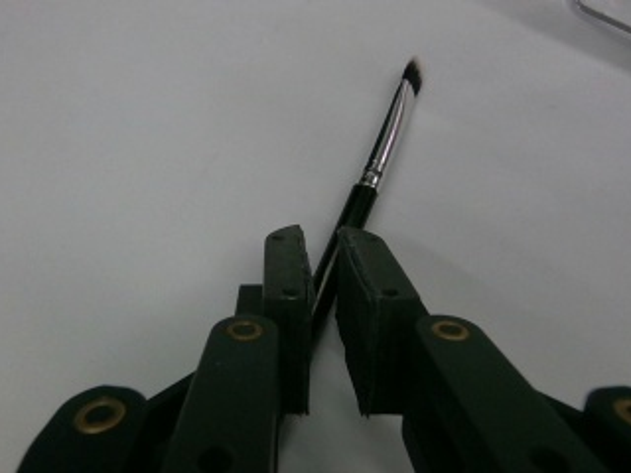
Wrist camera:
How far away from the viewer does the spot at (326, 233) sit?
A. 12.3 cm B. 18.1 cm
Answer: A
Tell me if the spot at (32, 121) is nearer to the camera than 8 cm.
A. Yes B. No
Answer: B
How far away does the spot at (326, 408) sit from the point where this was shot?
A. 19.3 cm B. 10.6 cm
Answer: B
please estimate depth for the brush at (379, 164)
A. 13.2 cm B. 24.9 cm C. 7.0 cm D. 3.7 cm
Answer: A
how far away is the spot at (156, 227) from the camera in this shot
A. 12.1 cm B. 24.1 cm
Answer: A
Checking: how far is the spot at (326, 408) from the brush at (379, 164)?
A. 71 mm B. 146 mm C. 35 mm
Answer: A
